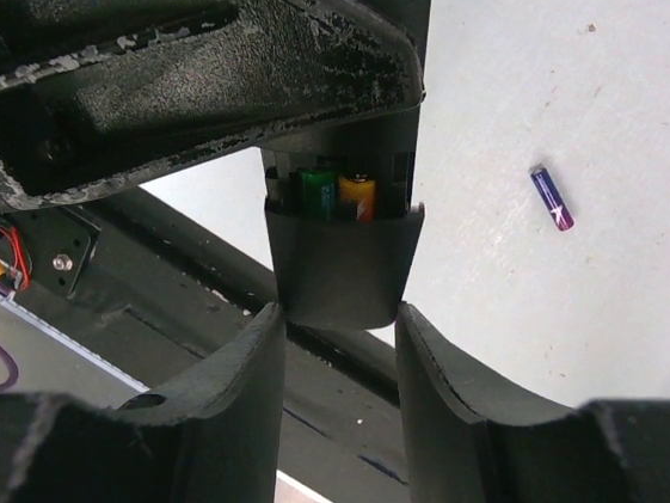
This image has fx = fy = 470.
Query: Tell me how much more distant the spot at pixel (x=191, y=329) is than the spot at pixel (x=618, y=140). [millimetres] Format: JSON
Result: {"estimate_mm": 100}
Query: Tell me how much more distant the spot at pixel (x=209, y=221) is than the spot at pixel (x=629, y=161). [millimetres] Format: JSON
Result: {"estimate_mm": 70}
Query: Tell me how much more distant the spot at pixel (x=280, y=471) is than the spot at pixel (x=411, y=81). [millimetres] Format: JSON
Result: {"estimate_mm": 325}
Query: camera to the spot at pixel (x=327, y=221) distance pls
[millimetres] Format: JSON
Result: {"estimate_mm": 123}
